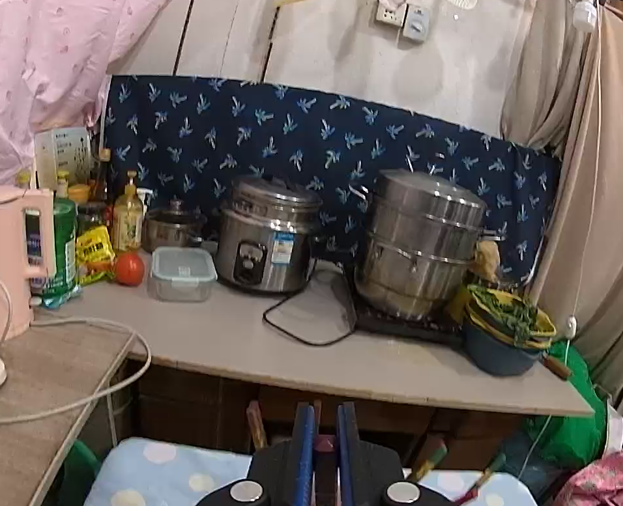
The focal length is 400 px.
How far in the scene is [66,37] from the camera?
742 millimetres

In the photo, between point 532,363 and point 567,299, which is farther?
point 567,299

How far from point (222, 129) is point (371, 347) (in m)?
0.75

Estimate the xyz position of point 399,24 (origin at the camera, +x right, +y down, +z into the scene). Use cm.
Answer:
(26.5, -73.6, 110.5)

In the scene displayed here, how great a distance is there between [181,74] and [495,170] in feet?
3.42

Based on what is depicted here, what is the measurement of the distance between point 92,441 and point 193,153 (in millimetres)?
840

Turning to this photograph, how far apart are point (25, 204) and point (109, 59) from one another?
0.64 m

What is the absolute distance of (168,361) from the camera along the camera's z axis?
2.173ft

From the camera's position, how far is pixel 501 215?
1165mm

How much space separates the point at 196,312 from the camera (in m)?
0.83

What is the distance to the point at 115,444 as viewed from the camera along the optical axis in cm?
70.2

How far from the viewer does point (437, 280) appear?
883mm

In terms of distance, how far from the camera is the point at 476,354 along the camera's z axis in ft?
2.84

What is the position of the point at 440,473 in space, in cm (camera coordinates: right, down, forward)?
(21.0, 35.1, 55.2)

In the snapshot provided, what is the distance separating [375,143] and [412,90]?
0.26m

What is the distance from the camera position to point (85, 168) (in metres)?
1.05

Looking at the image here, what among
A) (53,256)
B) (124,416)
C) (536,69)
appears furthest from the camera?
(536,69)

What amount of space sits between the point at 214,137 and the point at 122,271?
1.604 ft

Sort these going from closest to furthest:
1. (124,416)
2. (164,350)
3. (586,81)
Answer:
(164,350) → (124,416) → (586,81)

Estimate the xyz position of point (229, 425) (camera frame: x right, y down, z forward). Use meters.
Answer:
(-0.200, 0.404, 0.873)

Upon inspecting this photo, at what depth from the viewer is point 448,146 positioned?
3.766ft

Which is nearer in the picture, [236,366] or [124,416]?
[236,366]

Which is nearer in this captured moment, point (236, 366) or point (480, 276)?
point (236, 366)
